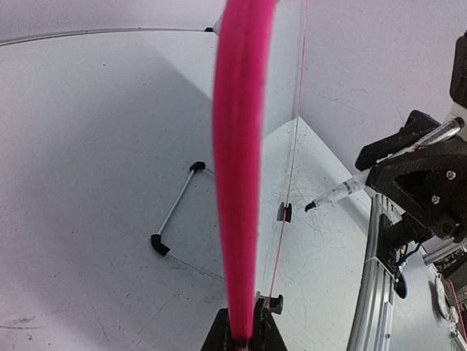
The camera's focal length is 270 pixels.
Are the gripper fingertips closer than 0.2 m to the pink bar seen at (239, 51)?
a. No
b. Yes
b
